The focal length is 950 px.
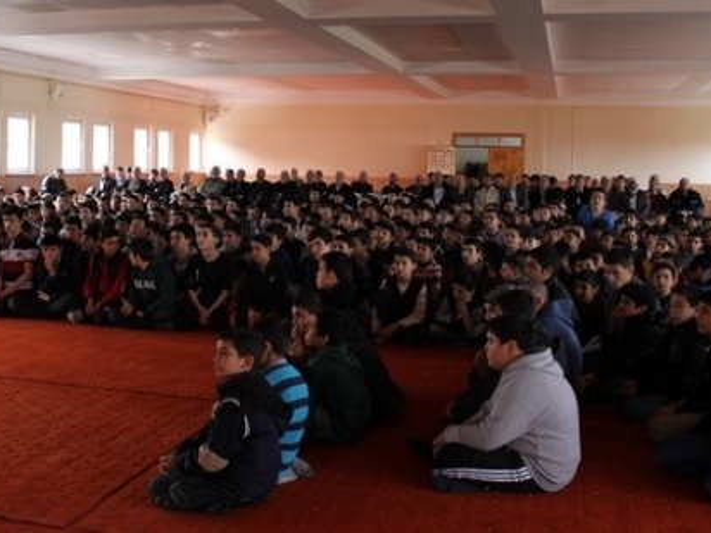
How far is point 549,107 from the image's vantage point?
979 inches

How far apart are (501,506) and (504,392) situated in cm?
50

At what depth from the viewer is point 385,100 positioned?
82.5ft

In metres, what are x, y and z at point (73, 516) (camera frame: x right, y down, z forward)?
(-1.14, 1.02, 3.79)

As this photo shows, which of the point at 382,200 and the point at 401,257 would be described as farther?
the point at 382,200

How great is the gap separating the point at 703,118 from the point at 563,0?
14957 millimetres

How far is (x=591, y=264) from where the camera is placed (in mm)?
7491

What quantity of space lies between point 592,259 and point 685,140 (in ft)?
58.4

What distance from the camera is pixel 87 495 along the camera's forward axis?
403cm

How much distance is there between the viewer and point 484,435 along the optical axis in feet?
13.4

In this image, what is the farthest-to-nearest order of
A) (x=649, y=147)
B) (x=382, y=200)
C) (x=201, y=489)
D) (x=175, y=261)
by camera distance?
(x=649, y=147), (x=382, y=200), (x=175, y=261), (x=201, y=489)

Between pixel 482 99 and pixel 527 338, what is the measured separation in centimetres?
2098

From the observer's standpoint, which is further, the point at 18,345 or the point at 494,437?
the point at 18,345

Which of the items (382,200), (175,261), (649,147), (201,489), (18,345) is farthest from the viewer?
(649,147)

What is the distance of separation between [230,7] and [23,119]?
7.80 m

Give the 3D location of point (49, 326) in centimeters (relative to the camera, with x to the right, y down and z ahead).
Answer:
(-268, 53, 817)

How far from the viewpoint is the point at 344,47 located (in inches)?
541

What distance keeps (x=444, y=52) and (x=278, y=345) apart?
12647 millimetres

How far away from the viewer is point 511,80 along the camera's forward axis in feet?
67.8

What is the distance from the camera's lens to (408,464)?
4692mm

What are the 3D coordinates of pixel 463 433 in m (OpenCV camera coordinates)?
(0.47, 0.73, 4.21)

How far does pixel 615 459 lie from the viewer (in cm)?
493

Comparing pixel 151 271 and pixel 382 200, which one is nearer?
pixel 151 271
